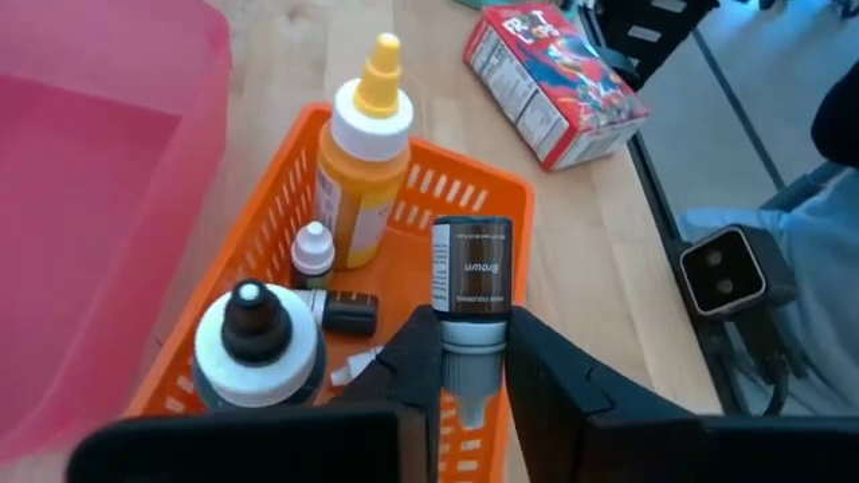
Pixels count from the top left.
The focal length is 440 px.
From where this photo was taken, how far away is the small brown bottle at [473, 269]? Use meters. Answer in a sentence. The small brown bottle at [473, 269] sits 0.095m from the camera.
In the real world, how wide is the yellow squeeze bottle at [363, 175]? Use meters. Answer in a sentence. Side to side, the width of the yellow squeeze bottle at [363, 175] is about 0.032m.
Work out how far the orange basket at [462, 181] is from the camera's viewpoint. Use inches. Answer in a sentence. The orange basket at [462, 181] has a depth from the camera of 8.3in.
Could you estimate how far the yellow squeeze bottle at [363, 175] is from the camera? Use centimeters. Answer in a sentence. The distance between the lens and the yellow squeeze bottle at [363, 175] is 15.4cm.
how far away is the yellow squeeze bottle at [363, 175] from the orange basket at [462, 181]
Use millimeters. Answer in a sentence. The actual distance between the orange basket at [462, 181] and the yellow squeeze bottle at [363, 175] is close to 70mm.
